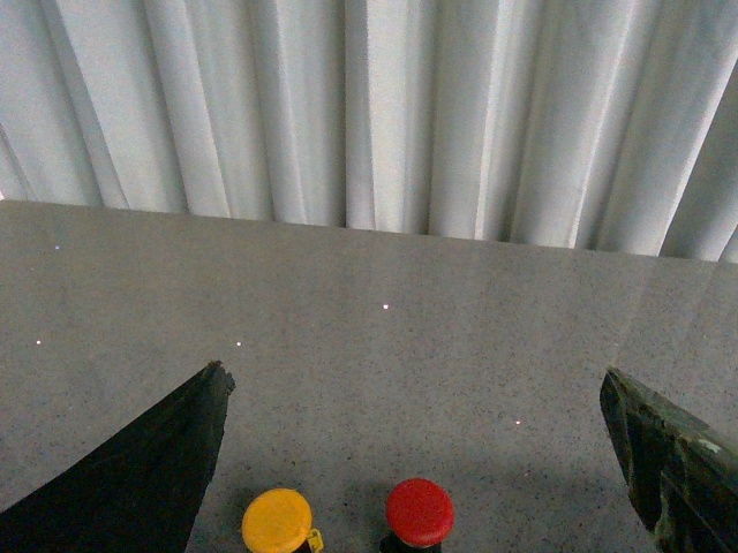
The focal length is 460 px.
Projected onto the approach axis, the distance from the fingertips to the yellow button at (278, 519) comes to 72 millimetres.
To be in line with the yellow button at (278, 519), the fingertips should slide 57 millimetres to the left.
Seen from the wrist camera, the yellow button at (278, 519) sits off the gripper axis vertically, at 163 millimetres down.
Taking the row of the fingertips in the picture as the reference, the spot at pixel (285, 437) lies below it.
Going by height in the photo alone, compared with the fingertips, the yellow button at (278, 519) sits lower.
